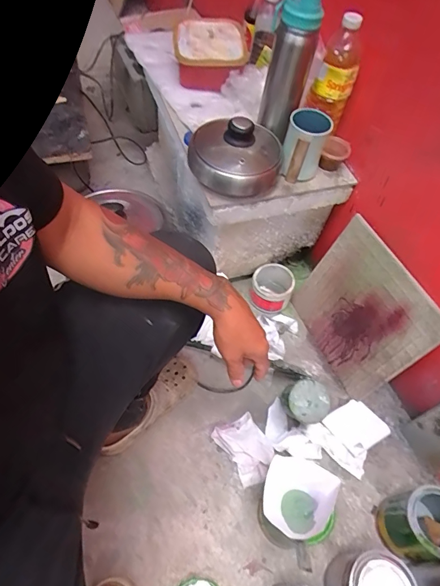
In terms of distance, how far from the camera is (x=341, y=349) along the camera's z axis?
34.13 inches

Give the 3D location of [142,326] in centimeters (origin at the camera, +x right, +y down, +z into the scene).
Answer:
(-9.8, 4.2, 48.5)

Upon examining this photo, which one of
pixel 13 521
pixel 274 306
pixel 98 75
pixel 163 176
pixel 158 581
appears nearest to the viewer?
pixel 13 521

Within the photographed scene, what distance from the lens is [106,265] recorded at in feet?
1.401

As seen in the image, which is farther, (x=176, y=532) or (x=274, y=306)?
(x=274, y=306)

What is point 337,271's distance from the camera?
2.732 ft

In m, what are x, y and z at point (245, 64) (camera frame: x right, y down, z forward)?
(0.052, -0.473, 0.789)

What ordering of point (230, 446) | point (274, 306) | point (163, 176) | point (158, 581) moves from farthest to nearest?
1. point (163, 176)
2. point (274, 306)
3. point (230, 446)
4. point (158, 581)

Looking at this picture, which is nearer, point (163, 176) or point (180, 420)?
point (180, 420)

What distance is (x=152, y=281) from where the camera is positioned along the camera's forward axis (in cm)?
44.1

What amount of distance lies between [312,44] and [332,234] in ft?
1.354

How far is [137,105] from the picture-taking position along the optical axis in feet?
4.301

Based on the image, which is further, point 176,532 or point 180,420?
point 180,420

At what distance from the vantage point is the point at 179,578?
25.59 inches

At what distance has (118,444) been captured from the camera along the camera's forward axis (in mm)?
739

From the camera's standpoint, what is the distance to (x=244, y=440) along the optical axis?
0.765m

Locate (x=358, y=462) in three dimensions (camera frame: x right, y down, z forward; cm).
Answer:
(28.0, 34.4, 77.5)

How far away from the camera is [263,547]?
681 mm

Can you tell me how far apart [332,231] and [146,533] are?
737mm

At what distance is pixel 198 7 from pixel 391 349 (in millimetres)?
1000

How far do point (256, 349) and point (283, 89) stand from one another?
0.478 m

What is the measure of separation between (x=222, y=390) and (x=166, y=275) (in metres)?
0.465

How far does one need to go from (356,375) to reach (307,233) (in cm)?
35.1
